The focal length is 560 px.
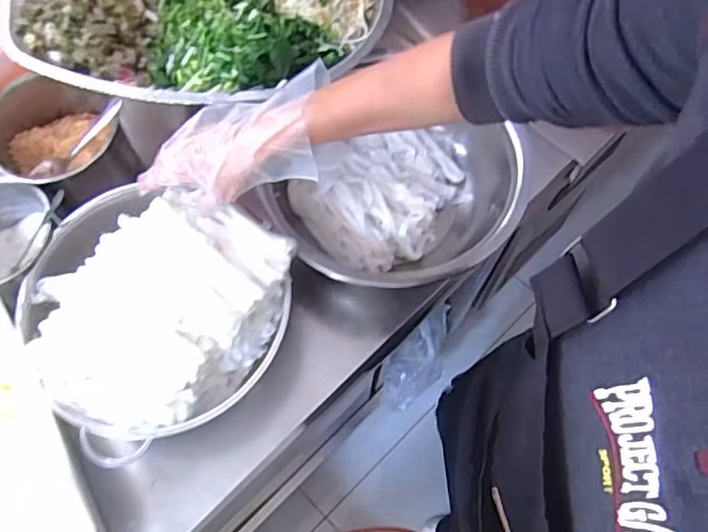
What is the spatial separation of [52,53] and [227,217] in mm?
273

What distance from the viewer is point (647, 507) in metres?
0.21

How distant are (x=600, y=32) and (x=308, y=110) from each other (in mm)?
238

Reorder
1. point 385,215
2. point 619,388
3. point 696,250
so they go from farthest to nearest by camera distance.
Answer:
point 385,215
point 619,388
point 696,250

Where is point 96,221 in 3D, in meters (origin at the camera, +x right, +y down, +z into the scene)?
(-0.287, -0.047, 0.624)

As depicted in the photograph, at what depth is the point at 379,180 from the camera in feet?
2.29

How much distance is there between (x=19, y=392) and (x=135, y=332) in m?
0.15

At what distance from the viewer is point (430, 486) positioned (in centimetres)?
134.3

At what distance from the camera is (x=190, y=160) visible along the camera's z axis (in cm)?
53.4

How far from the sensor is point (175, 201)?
24.42 inches

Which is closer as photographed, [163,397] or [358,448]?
[163,397]

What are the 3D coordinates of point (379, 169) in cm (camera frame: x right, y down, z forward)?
(2.9, -11.4, 70.8)

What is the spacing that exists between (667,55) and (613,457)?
0.18m

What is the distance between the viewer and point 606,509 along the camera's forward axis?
0.23 m

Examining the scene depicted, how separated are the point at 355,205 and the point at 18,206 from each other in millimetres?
404

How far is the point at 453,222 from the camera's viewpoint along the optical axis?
71.9 centimetres

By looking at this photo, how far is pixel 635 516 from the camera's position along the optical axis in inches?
8.62

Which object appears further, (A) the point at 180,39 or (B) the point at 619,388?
(A) the point at 180,39

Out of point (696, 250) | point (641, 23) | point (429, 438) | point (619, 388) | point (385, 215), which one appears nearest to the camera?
point (696, 250)

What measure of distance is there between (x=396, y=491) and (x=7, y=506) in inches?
37.84

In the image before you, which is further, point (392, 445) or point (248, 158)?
point (392, 445)

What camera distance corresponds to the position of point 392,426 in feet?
4.46

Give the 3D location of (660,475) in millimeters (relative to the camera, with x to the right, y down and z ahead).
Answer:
(115, 79, 211)
